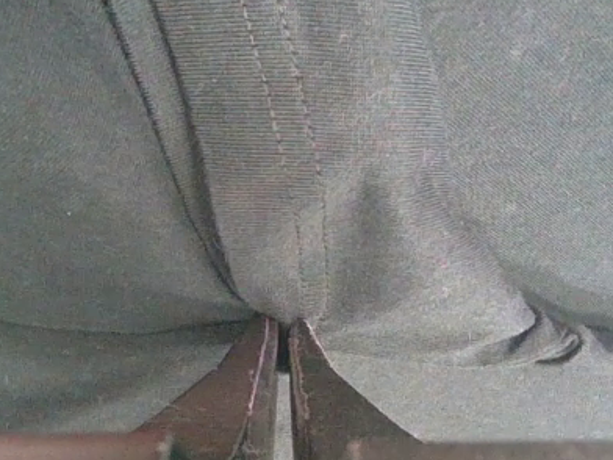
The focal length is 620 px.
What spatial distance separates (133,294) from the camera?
0.449 ft

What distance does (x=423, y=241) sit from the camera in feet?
0.479

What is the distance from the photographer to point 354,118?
0.408 feet

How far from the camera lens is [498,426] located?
21.7 centimetres

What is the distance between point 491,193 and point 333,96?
5.6 cm

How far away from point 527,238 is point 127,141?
109 mm

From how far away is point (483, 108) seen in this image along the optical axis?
14.0 centimetres

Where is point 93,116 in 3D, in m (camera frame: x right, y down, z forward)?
(-0.039, -0.021, 0.112)

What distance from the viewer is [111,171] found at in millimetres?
119

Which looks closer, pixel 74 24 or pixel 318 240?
pixel 74 24

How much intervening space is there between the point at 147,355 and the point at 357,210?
63 millimetres

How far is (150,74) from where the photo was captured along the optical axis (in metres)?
0.110

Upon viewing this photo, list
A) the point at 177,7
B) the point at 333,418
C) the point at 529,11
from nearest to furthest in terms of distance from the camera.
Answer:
the point at 333,418 < the point at 177,7 < the point at 529,11

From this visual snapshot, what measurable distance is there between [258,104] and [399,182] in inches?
1.50

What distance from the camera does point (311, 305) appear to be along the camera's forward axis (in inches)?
5.78

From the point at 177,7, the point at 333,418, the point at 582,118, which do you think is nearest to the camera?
the point at 333,418

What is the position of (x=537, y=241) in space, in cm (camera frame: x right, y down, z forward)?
(6.3, 0.3, 17.0)

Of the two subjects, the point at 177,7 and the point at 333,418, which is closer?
the point at 333,418

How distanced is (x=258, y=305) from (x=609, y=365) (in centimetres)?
13.3

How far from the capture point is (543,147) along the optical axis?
15.1 centimetres

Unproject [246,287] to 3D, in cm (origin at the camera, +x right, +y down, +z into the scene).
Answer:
(-1.4, 1.3, 13.8)

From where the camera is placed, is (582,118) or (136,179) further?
(582,118)
